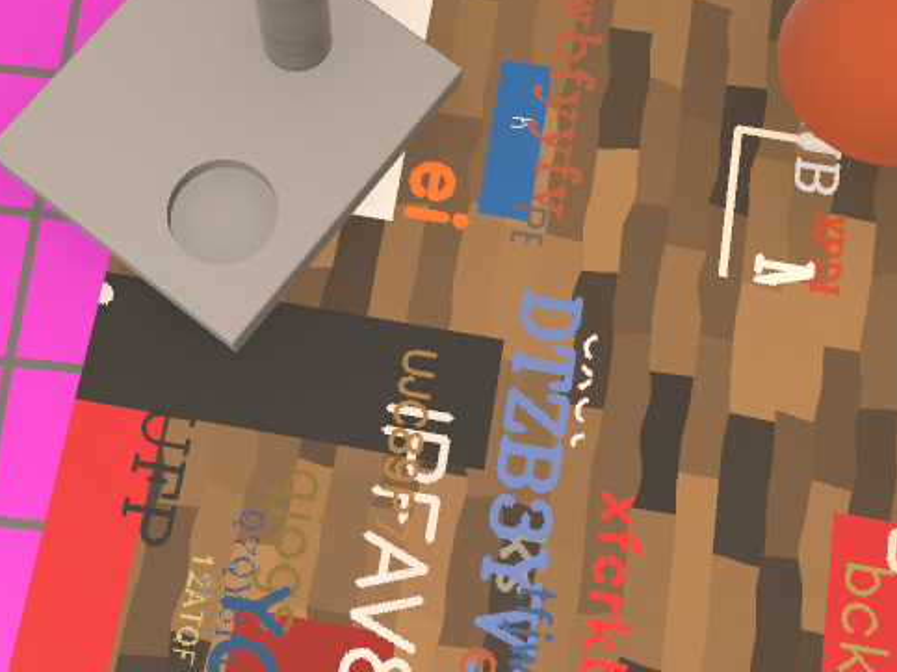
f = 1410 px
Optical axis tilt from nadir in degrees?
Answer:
13 degrees
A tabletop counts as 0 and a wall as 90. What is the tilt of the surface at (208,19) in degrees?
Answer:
0 degrees
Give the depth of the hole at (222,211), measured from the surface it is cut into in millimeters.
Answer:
5 millimetres
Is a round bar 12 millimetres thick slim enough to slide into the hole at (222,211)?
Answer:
yes
